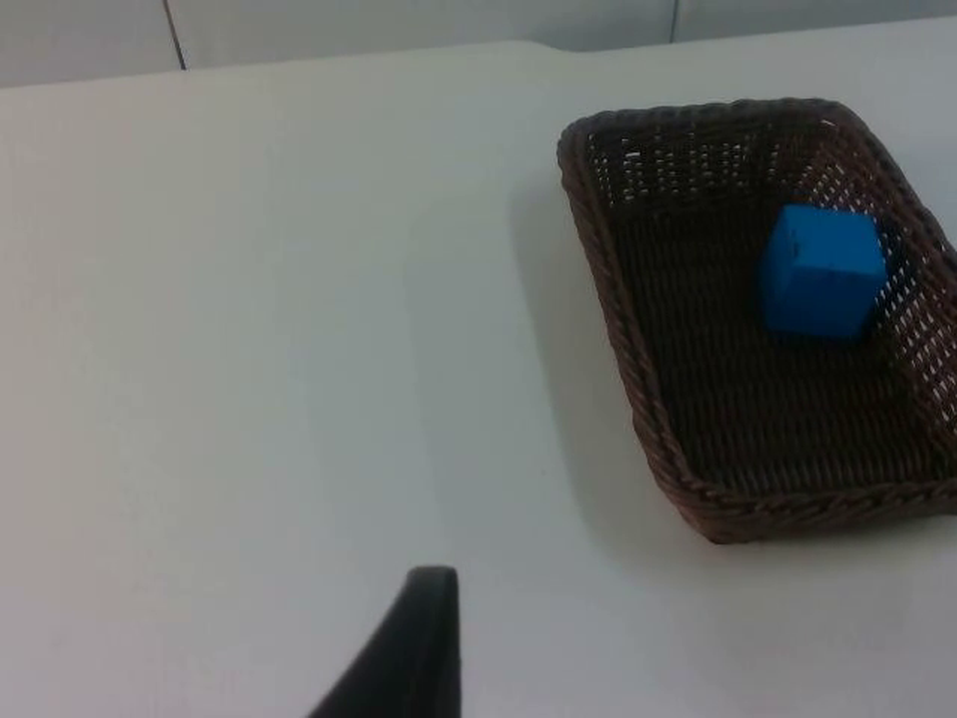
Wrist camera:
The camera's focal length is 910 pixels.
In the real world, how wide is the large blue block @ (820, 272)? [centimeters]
I'd put it at 7.3cm.
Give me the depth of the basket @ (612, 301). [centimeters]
45.8cm from the camera.
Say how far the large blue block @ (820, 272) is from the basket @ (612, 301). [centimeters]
About 11.6cm, straight-line.
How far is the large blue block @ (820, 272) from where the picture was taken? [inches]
That's 19.1in.
